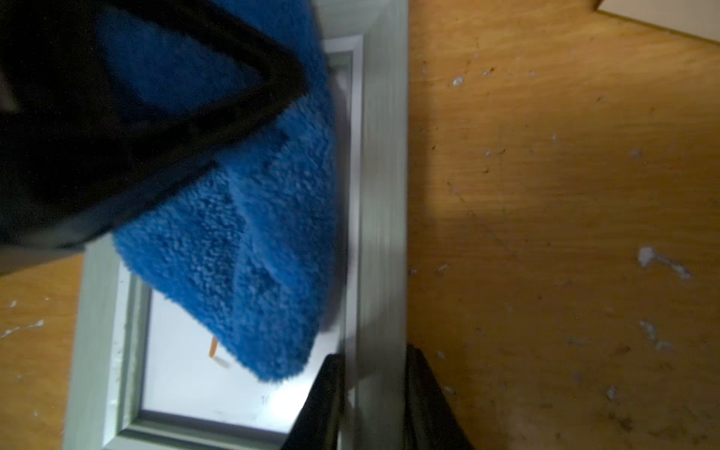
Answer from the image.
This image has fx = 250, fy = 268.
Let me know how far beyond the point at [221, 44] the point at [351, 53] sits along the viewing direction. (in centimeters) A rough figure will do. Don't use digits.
three centimetres
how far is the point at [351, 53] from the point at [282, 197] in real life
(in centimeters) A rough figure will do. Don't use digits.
seven centimetres
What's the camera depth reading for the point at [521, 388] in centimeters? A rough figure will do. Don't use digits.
nine centimetres
